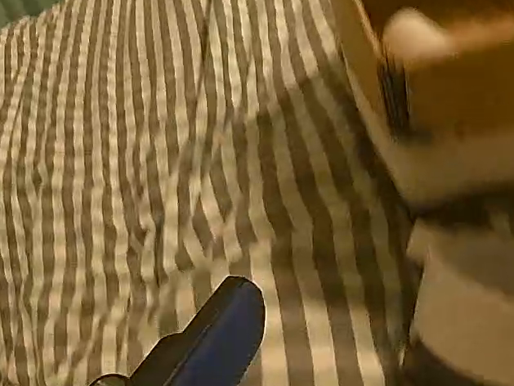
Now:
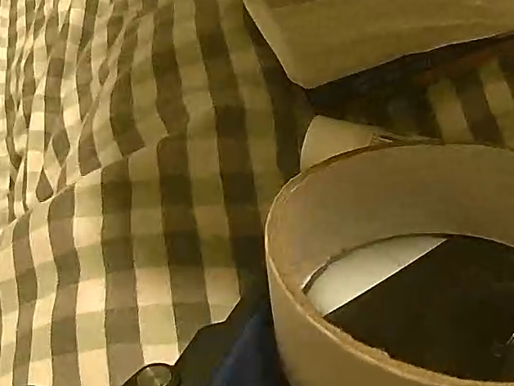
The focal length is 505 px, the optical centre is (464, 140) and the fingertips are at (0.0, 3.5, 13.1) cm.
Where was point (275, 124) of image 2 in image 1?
[387, 224]
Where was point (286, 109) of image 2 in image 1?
[391, 215]
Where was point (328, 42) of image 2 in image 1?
[438, 182]
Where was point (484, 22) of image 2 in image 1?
out of view
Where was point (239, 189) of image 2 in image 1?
[365, 260]
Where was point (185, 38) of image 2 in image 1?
[320, 166]
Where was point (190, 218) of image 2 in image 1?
[338, 277]
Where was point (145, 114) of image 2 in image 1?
[297, 213]
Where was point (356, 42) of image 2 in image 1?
[454, 182]
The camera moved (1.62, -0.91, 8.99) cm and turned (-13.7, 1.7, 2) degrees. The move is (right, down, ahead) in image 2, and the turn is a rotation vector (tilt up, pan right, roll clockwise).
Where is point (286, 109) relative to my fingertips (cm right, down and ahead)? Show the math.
Match in image 1: (391, 215)
Lens distortion: too large to triangulate
Estimated depth ≈ 14.7 cm
Right of the camera ≈ -5.4 cm
Down from the camera ≈ -0.9 cm
Offset = (right, down, depth) − fingertips = (-5.4, -0.9, 14.7) − (0.0, 3.5, 13.1) = (-5.4, -4.4, 1.6) cm
Between the fingers? no
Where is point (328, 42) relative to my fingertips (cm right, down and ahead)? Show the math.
Match in image 1: (438, 182)
Lens distortion: small
With the camera's turn undone = (438, 182) rotated by (13.7, -1.7, -2) degrees = (422, 62)
Parallax in x = 422 − 328 = 94 px
Pixels from centre = 422 − 464 = -42 px
Depth = (focal length × move right − pixels from centre × move ahead) / parallax = (505 × 1.62 − (-42) × 8.99) / 94 = (818.1 − (-377.58)) / 94 = 1195.68 / 94 = 12.7 cm
Right of the camera ≈ -3.6 cm
Down from the camera ≈ -2.6 cm
Offset = (right, down, depth) − fingertips = (-3.6, -2.6, 12.7) − (0.0, 3.5, 13.1) = (-3.6, -6.1, -0.4) cm
Between the fingers? no
